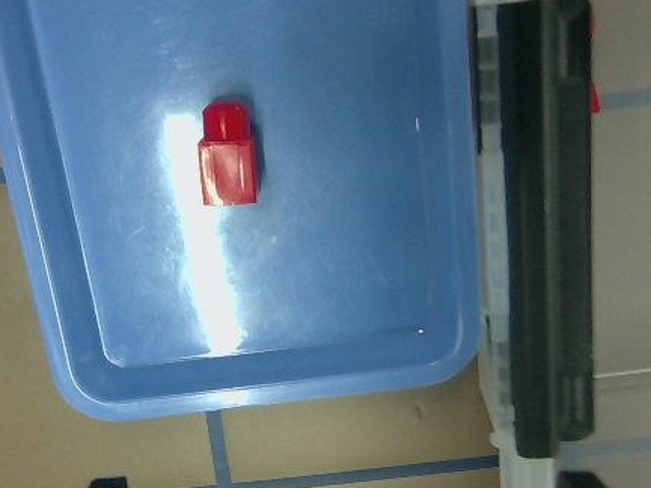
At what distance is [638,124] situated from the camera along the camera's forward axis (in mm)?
425

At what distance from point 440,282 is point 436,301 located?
15 millimetres

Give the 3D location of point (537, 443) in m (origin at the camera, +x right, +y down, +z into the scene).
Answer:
(0.083, 0.078, 0.280)

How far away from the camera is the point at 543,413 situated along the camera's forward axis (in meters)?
0.28

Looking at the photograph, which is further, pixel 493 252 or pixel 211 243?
pixel 211 243

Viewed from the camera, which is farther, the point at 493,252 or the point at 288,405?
the point at 288,405

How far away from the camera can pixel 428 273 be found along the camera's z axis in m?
0.44

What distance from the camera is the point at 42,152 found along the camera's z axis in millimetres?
398

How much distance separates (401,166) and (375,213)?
0.106 feet

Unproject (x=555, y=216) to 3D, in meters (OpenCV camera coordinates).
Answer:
(0.081, -0.010, 0.253)

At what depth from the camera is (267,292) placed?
0.44 meters

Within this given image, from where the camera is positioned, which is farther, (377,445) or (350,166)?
(377,445)

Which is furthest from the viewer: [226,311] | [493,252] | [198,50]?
[226,311]

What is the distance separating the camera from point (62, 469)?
0.47m

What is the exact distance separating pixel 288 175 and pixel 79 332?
16.3 centimetres

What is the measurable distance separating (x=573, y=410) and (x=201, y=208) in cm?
24.1

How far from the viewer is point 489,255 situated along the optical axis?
27.4 cm

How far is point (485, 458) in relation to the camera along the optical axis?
487mm

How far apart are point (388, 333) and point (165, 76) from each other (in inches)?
8.35

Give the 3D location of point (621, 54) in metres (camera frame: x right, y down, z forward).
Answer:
(0.171, -0.109, 0.413)

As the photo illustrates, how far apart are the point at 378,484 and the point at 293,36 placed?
30.4 cm

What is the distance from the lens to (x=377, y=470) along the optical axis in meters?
0.48

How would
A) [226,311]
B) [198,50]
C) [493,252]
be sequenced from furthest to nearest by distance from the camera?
[226,311] > [198,50] > [493,252]
